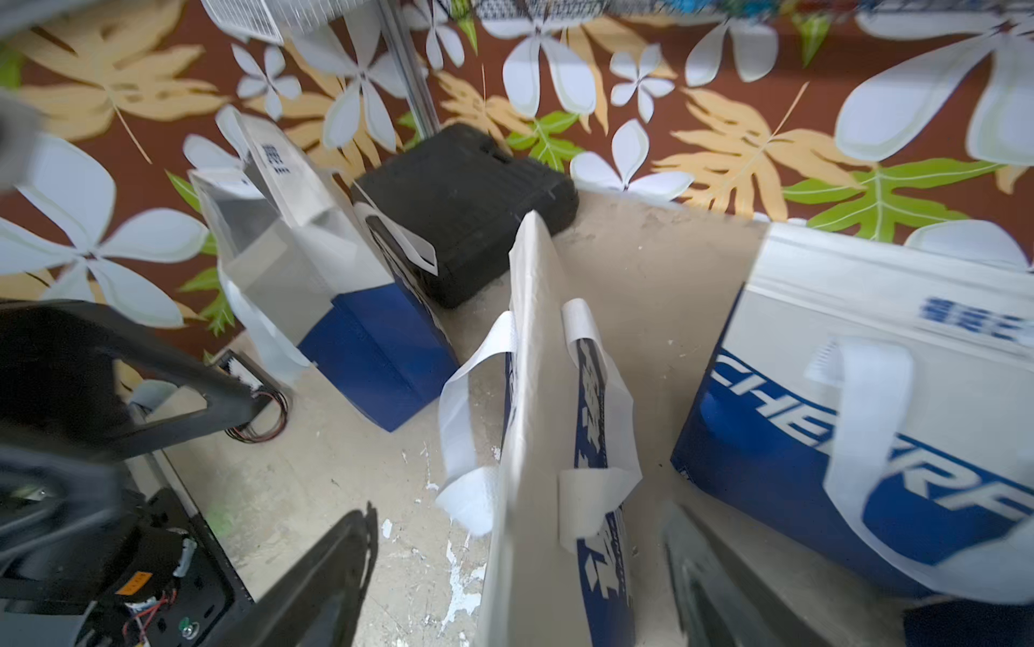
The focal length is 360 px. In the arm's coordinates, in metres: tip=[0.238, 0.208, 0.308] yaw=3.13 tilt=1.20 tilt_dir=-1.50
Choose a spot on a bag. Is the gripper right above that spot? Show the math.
Bag: at (856, 429)
Spot straight below the gripper: (587, 626)
Offset right in the picture ≈ 0.155 m
Offset up in the picture ≈ 0.060 m
Picture right, in the arm's axes = (cos(yaw), sin(yaw)) = (cos(3.13), sin(3.13)) = (-1.000, 0.012)
Picture up, in the arm's axes = (-sin(yaw), cos(yaw)) = (-0.012, -1.000)
Move = offset right × picture right + offset up × picture up = 0.155 × (-1.000, 0.012) + 0.060 × (-0.012, -1.000) = (-0.156, -0.058) m
Target = tip + move = (0.238, 0.208) + (-0.156, -0.058) = (0.082, 0.150) m
Length of the move = √((-0.156)² + (-0.058)²) = 0.166 m
Lined up (within 0.02 m)? 0.166 ≥ 0.02, so no
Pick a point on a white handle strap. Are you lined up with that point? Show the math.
White handle strap: at (874, 394)
Spot straight below the gripper: (587, 626)
Offset right in the picture ≈ 0.158 m
Offset up in the picture ≈ 0.067 m
Picture right, in the arm's axes = (cos(yaw), sin(yaw)) = (cos(3.13), sin(3.13)) = (-1.000, 0.012)
Picture up, in the arm's axes = (-sin(yaw), cos(yaw)) = (-0.012, -1.000)
Move = offset right × picture right + offset up × picture up = 0.158 × (-1.000, 0.012) + 0.067 × (-0.012, -1.000) = (-0.159, -0.065) m
Target = tip + move = (0.238, 0.208) + (-0.159, -0.065) = (0.079, 0.143) m
Length of the move = √((-0.159)² + (-0.065)²) = 0.172 m
Lined up (within 0.02 m)? 0.172 ≥ 0.02, so no
